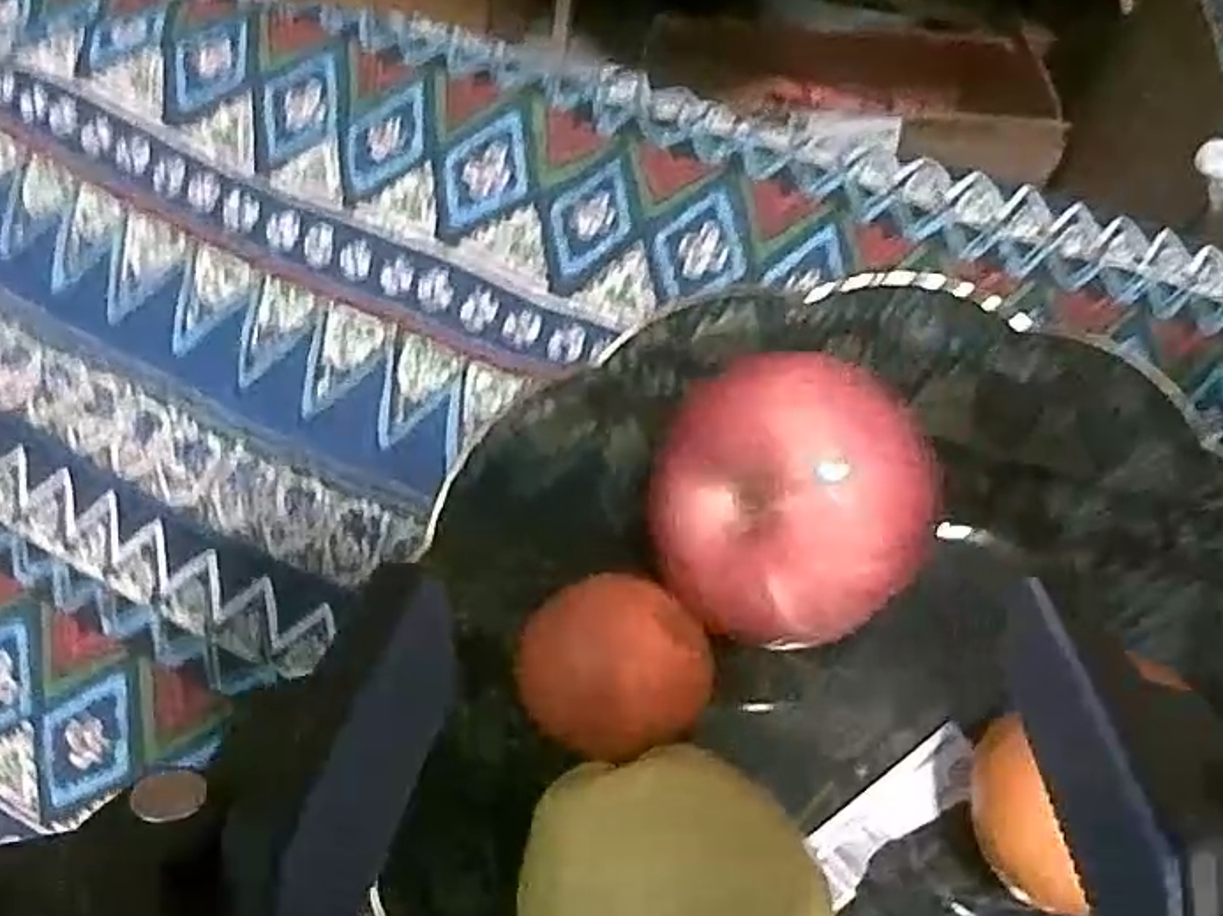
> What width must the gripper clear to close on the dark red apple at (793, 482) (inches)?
2.6
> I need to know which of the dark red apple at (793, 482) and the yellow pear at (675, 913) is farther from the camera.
dark red apple
